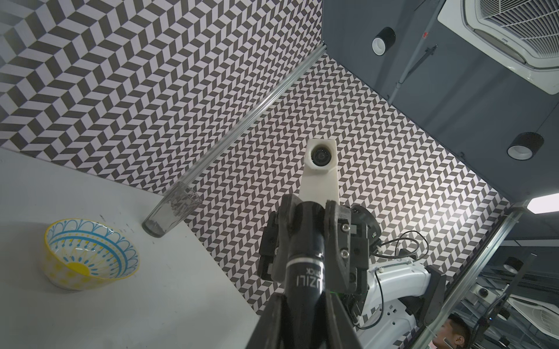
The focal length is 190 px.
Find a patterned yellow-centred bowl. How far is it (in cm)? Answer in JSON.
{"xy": [90, 257], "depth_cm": 32.8}
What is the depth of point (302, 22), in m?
0.797
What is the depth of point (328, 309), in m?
0.078
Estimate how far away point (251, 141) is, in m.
0.852
